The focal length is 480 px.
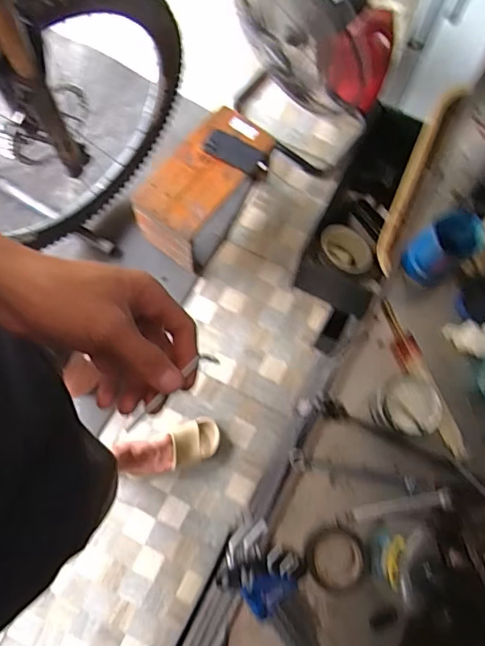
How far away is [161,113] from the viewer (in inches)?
53.61

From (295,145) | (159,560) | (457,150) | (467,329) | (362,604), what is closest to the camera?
(362,604)

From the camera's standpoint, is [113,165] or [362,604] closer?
[362,604]

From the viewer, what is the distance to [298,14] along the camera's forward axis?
4.405ft

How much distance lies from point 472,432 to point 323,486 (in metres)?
0.161

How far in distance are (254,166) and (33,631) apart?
135.2 centimetres

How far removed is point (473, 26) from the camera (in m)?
1.208

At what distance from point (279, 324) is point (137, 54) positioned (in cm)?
115.1

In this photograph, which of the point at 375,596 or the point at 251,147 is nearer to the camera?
the point at 375,596

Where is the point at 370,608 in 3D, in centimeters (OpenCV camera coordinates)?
(12.0, 26.9, 45.5)

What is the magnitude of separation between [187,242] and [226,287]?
0.221 m

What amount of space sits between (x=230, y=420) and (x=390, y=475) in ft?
3.046

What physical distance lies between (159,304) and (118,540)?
44.95 inches

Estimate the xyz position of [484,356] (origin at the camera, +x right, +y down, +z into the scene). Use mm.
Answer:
(250, 34, 499)

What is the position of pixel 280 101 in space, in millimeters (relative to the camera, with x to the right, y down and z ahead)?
(129, -748, 1636)

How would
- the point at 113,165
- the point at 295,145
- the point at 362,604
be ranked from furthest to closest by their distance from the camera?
the point at 295,145
the point at 113,165
the point at 362,604

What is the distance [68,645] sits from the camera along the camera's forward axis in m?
1.224

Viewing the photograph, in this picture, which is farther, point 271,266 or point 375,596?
point 271,266

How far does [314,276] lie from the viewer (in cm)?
79.7

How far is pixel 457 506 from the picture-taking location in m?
0.472

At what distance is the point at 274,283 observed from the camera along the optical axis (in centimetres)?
152.1

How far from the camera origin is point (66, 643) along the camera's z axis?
1225 millimetres

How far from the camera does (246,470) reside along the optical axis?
1337 millimetres
